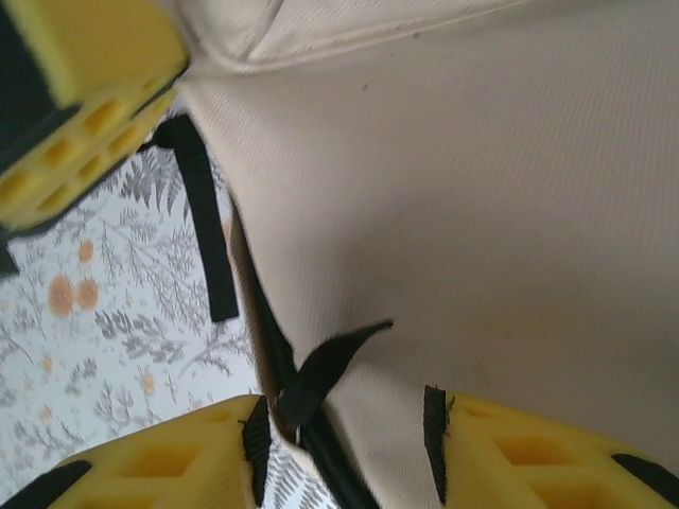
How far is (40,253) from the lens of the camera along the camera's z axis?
40.2cm

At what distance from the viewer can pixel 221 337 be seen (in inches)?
11.72

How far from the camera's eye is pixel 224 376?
11.61 inches

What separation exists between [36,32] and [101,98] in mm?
15

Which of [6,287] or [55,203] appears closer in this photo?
[55,203]

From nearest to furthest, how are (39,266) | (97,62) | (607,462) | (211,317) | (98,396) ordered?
(607,462) < (97,62) < (211,317) < (98,396) < (39,266)

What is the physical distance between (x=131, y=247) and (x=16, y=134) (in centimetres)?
29.1

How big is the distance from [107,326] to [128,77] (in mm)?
321

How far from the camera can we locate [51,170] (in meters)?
0.10

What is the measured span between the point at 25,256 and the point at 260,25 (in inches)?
17.01

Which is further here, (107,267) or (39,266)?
(39,266)

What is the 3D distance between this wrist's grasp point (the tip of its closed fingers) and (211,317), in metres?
0.23

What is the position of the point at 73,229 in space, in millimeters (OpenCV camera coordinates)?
(-249, -23, 380)

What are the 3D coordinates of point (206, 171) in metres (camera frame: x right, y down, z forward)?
(-0.102, -0.062, 0.309)

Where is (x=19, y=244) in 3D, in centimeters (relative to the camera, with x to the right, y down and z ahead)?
(-33.1, -1.0, 42.0)

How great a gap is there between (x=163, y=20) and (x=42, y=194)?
0.175 feet

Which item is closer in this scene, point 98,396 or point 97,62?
point 97,62

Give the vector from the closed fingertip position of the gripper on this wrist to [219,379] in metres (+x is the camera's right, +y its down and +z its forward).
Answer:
(-0.090, 0.054, 0.204)

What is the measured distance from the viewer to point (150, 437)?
0.07 m

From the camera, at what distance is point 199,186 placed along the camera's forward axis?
1.017 ft

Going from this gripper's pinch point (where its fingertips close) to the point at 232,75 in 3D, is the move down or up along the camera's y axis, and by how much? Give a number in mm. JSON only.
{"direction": "up", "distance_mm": 85}

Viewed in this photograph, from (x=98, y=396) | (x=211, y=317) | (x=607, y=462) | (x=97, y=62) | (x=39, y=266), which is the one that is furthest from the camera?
(x=39, y=266)

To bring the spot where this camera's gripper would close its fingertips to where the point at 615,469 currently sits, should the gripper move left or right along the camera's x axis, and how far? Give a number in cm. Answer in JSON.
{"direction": "right", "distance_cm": 3.8}

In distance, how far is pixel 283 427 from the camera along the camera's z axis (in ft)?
0.37

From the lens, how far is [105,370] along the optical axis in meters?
0.35

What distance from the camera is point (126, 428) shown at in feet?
1.11

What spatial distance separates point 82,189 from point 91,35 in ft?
0.16
